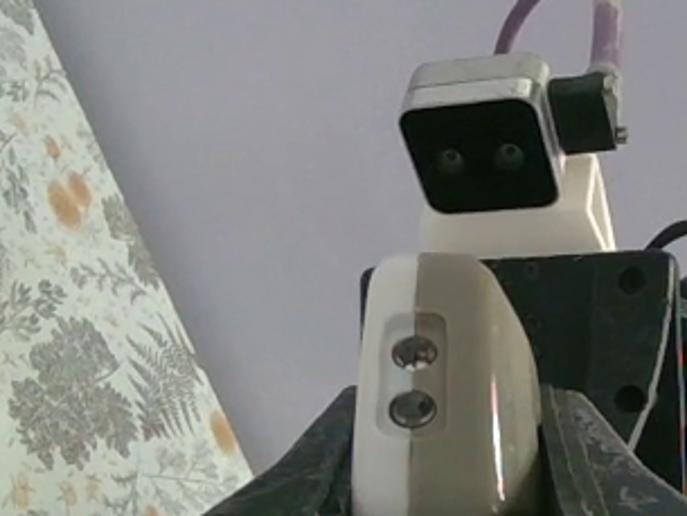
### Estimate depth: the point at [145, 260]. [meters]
About 0.873 m

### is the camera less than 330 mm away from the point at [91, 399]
No

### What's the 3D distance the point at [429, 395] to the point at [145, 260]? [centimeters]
About 78.6 cm

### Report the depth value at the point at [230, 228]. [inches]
About 35.6 in

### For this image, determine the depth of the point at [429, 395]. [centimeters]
About 10.8 cm

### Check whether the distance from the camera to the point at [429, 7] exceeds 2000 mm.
No

